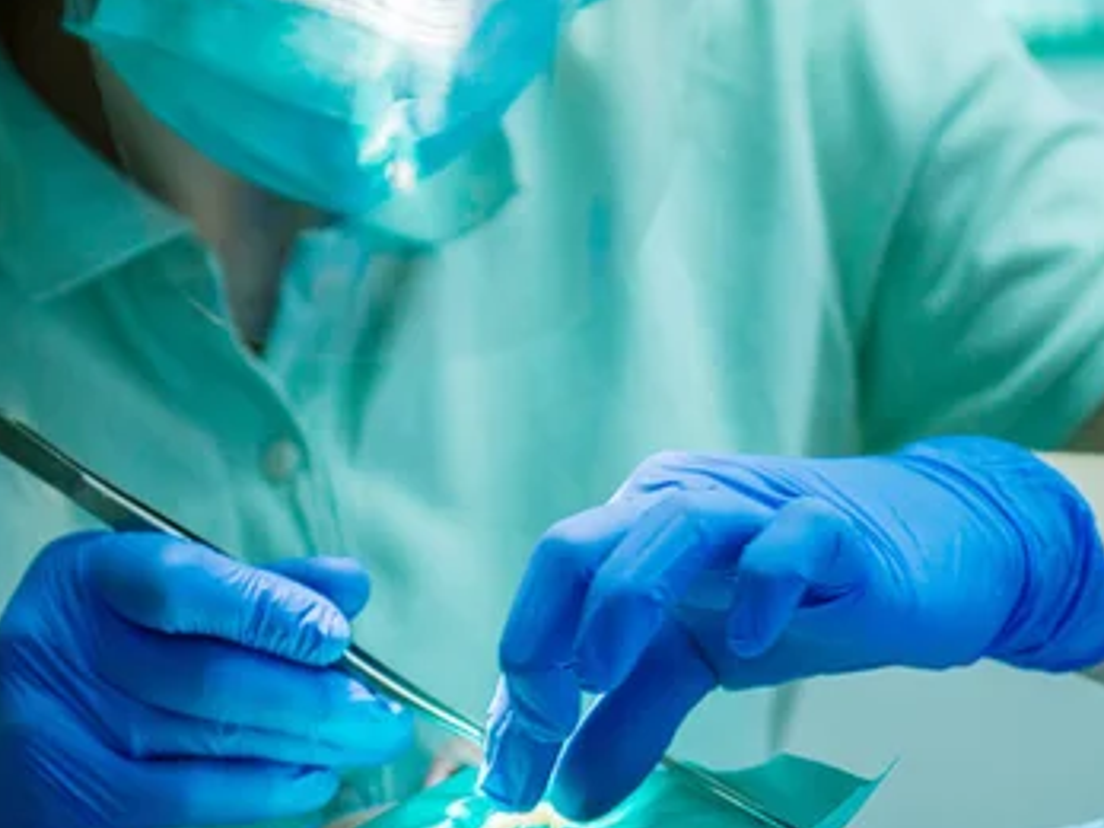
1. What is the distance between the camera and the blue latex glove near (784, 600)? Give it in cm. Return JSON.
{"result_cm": 68.7}
